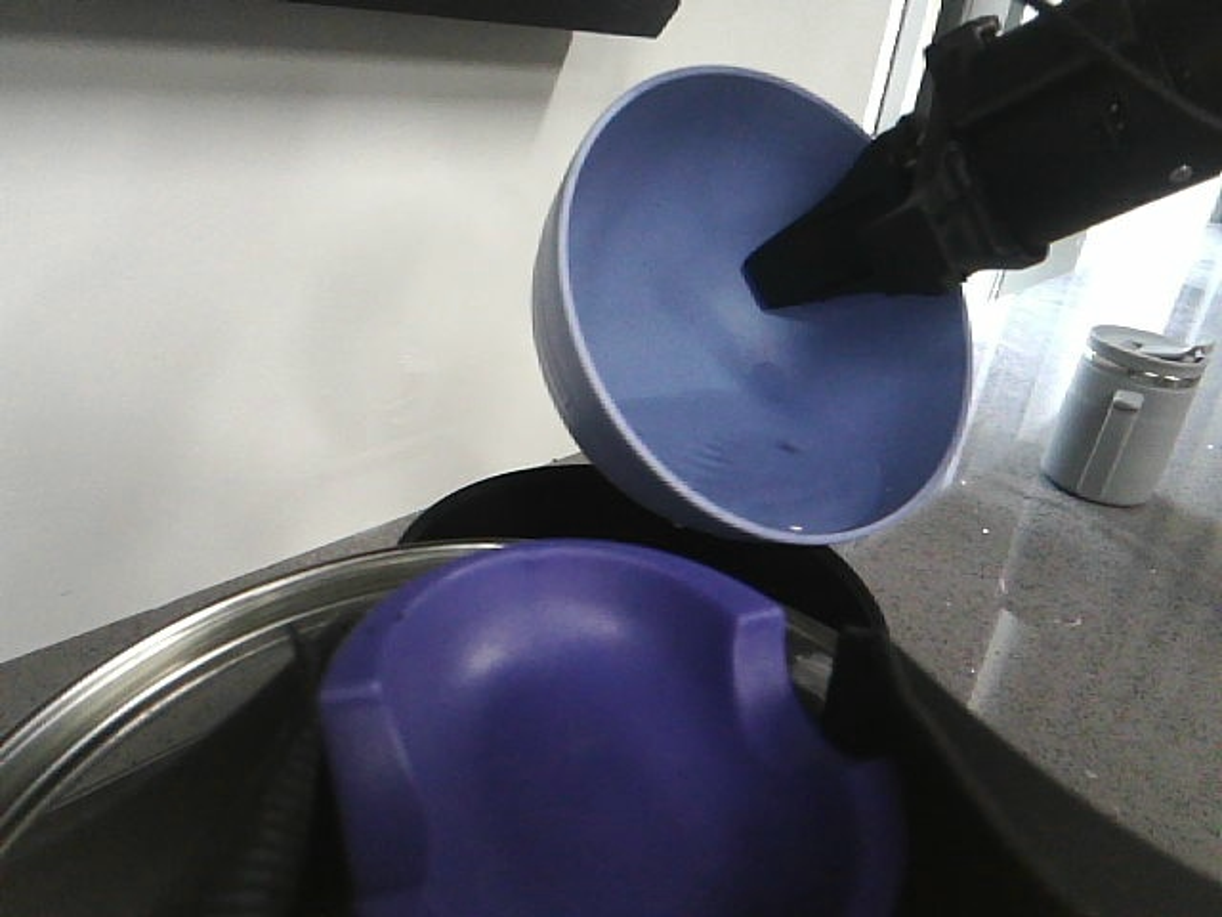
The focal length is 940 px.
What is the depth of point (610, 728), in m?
0.097
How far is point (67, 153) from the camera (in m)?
0.368
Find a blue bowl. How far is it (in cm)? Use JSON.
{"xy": [799, 425], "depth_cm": 31.8}
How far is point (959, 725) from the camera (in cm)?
9.0
